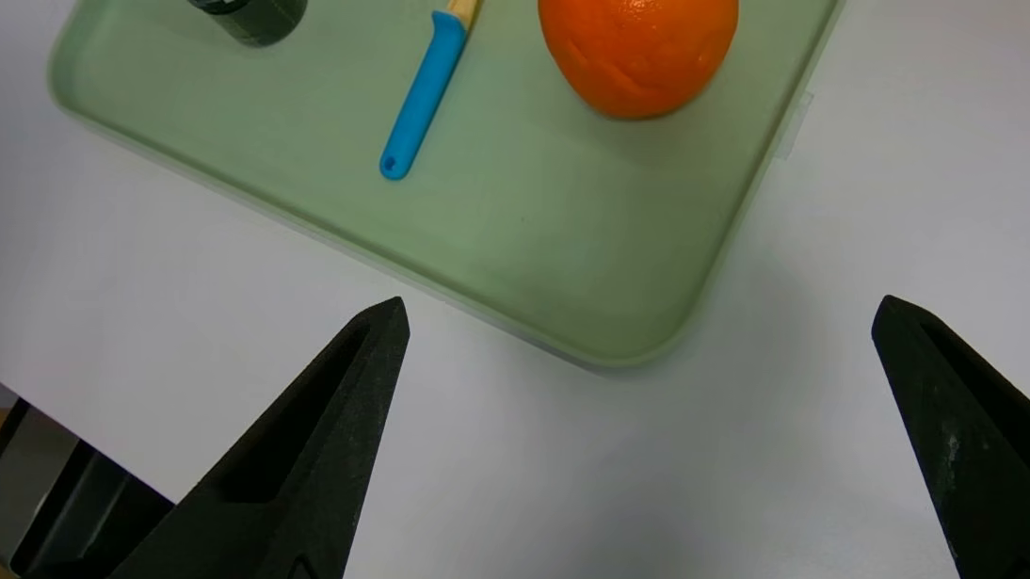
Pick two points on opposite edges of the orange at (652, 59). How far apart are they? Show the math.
True size ~ 6.2 cm
Opposite edges: (555, 59), (723, 59)
Size in pixels = 723 - 555 = 168 px
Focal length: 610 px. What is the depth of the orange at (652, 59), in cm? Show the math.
Depth = focal length * true size / size in pixels = 610 * 6.2 / 168 = 22.5 cm
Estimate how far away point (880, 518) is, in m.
0.219
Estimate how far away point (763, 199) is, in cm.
24.7
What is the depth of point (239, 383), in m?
0.286
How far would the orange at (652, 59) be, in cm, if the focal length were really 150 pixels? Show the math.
Depth = focal length * true size / size in pixels = 150 * 6.2 / 168 = 5.5 cm
